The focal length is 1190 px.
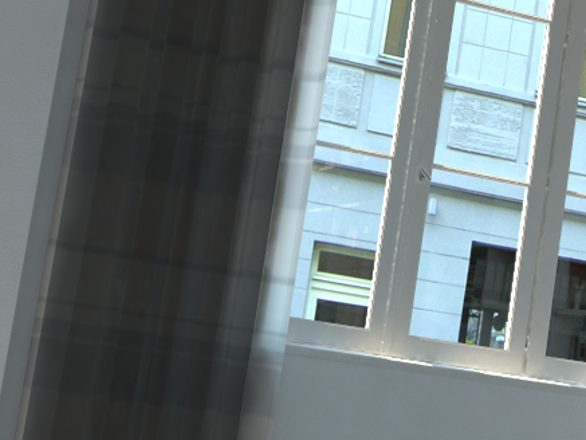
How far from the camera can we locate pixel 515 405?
13.5 feet

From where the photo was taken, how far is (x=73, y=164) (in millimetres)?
3666

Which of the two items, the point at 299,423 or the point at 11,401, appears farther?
the point at 299,423

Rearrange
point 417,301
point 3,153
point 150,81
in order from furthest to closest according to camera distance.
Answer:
point 417,301 > point 150,81 > point 3,153

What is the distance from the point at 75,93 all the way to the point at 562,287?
6.18 feet

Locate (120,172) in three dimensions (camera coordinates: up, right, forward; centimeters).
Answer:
(14, -52, 359)

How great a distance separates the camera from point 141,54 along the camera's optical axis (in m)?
3.63

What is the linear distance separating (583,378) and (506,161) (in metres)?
0.84

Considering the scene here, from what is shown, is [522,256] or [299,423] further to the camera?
[522,256]

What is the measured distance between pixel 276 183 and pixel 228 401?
696 millimetres

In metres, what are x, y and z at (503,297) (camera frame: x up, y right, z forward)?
(-0.27, 0.75, 4.23)

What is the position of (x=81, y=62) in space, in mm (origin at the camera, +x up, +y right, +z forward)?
(480, -645, 3613)

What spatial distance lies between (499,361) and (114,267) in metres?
1.42

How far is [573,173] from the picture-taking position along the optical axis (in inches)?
170

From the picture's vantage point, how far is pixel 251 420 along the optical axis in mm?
3807

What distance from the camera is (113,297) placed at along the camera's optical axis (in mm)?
3699

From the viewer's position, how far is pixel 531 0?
14.1ft

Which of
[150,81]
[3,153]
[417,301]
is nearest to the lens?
[3,153]

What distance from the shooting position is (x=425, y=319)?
4132mm

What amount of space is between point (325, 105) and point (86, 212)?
917 millimetres

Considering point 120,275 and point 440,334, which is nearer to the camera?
point 120,275

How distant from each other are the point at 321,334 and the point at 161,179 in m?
0.81

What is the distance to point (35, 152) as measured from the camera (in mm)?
3533
